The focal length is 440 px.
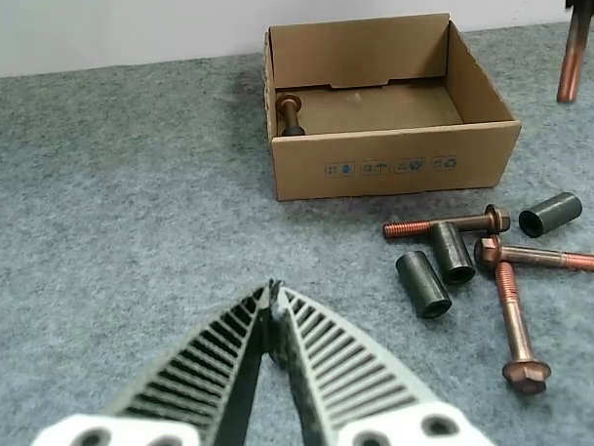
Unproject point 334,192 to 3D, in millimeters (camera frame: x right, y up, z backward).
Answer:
(25, 20, -296)

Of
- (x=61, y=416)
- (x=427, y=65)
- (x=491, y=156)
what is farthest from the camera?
(x=427, y=65)

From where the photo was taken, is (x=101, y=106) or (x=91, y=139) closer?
(x=91, y=139)

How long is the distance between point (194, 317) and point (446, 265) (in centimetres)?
14.2

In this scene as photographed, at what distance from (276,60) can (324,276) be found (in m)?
0.208

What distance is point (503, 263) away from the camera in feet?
0.825

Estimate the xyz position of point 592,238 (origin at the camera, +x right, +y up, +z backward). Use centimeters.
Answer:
(18.1, -1.0, -26.9)

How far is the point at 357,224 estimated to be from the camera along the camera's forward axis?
0.284 m

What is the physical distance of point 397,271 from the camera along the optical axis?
25.2 cm

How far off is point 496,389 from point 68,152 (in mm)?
331

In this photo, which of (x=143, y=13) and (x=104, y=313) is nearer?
(x=104, y=313)

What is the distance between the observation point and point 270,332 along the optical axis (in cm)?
12.1

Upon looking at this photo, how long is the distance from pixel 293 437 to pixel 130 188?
20.4cm

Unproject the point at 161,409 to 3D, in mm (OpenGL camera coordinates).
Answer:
(-25, -35, -83)

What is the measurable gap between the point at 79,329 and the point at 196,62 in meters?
0.290

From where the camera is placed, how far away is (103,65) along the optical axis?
1.423 feet

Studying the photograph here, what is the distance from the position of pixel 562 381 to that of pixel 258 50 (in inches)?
14.97

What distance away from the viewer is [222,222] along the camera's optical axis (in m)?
0.289

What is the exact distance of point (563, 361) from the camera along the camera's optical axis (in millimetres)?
218

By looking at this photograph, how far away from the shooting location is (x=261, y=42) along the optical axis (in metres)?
0.440

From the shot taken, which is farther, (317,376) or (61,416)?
(61,416)

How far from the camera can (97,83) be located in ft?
1.351

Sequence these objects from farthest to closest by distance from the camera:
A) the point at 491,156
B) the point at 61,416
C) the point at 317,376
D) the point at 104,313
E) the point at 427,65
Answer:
the point at 427,65 > the point at 491,156 > the point at 104,313 > the point at 61,416 > the point at 317,376
